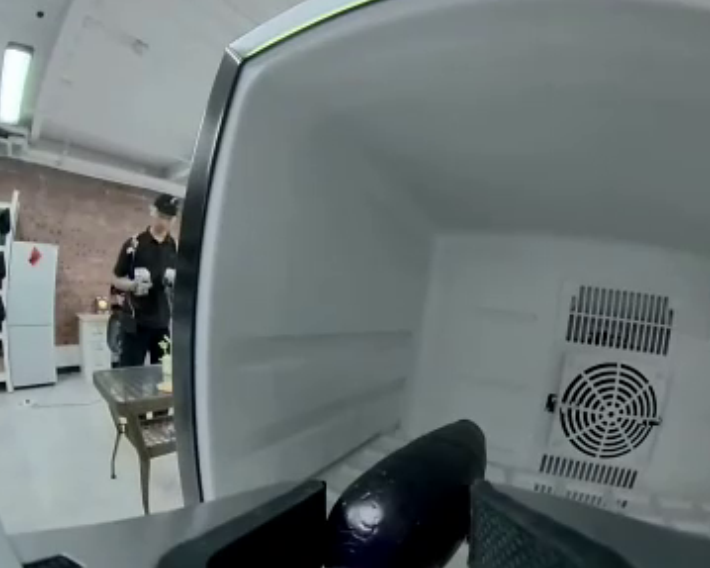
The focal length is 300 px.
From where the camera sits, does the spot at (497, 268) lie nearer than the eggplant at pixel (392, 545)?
no
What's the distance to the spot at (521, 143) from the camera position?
around 12.2 cm
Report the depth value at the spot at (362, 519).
around 7.5 cm
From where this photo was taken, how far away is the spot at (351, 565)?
around 6.8 cm
